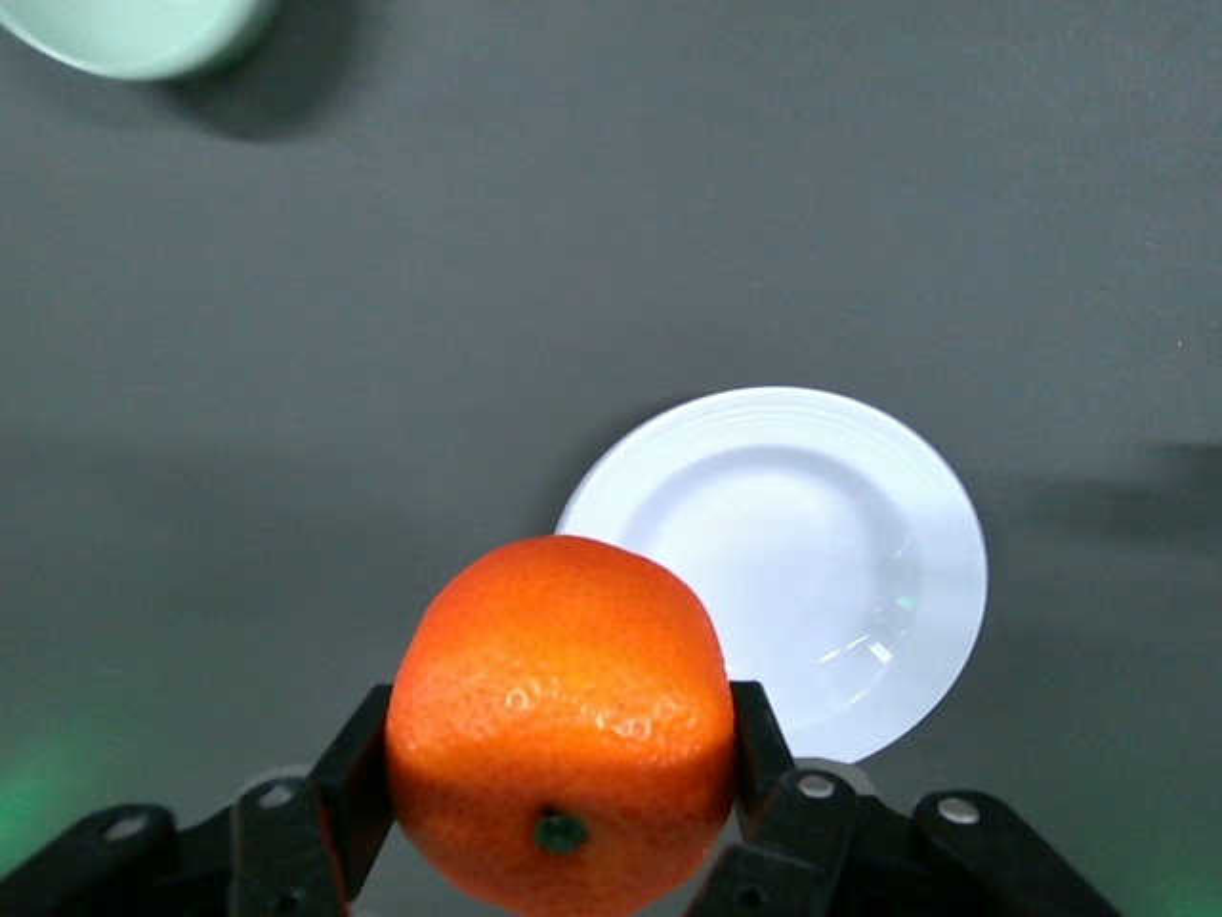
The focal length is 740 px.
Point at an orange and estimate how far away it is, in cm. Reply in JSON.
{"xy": [562, 747], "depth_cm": 11.9}
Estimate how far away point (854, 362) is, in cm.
37.6
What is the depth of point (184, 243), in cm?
37.8
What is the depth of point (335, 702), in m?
0.446
